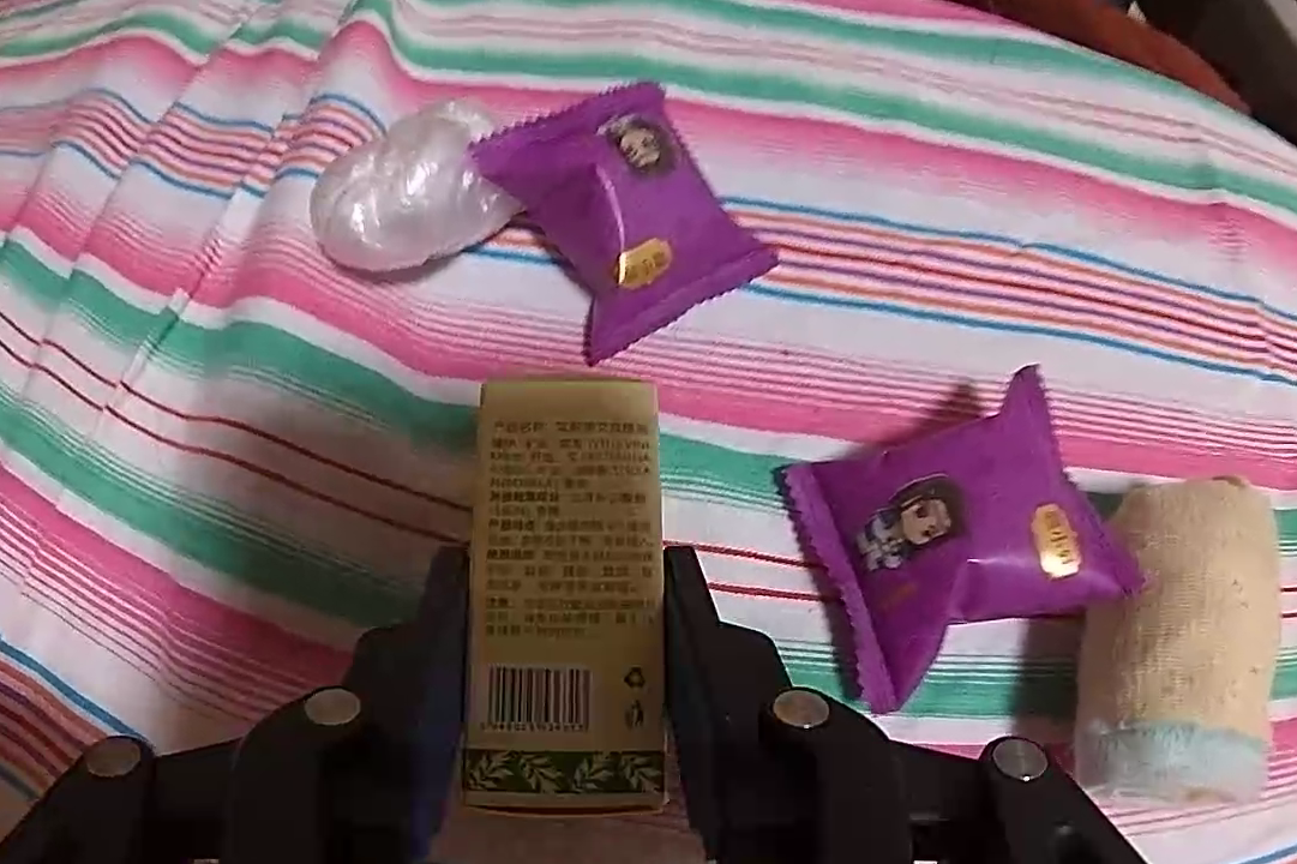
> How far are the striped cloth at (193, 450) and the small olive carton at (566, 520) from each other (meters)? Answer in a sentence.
The distance of the striped cloth at (193, 450) from the small olive carton at (566, 520) is about 0.102 m.
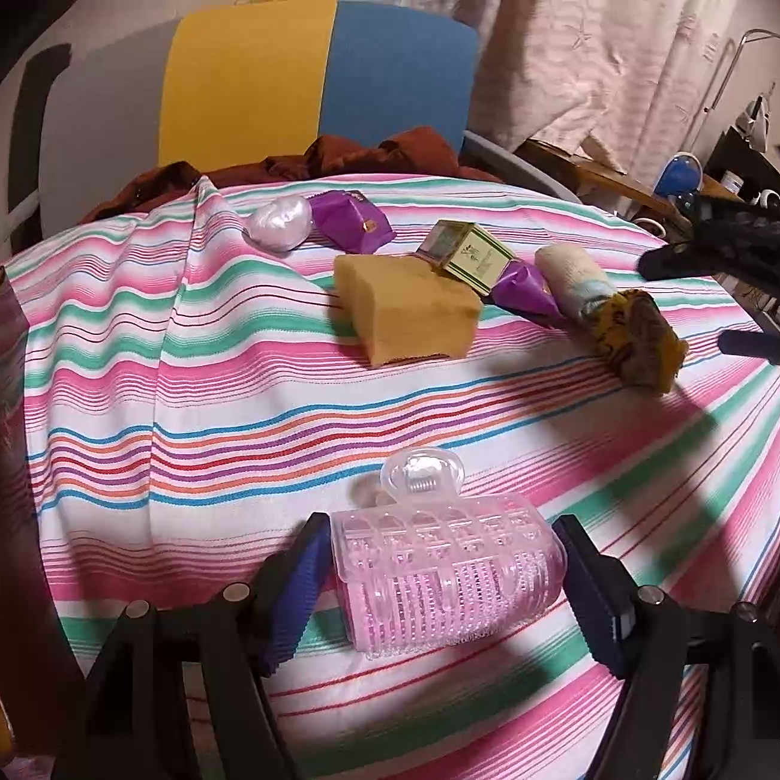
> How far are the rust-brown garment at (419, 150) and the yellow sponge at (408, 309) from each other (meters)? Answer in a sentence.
The distance of the rust-brown garment at (419, 150) from the yellow sponge at (408, 309) is about 0.350 m.
